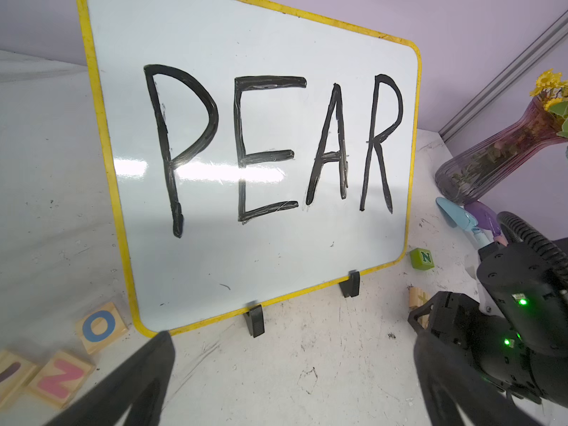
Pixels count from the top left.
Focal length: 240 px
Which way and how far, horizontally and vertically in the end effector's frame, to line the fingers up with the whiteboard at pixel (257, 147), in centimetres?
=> left: 3.9 centimetres, up: 3.3 centimetres
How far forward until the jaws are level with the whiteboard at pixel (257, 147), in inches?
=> 6.8 inches
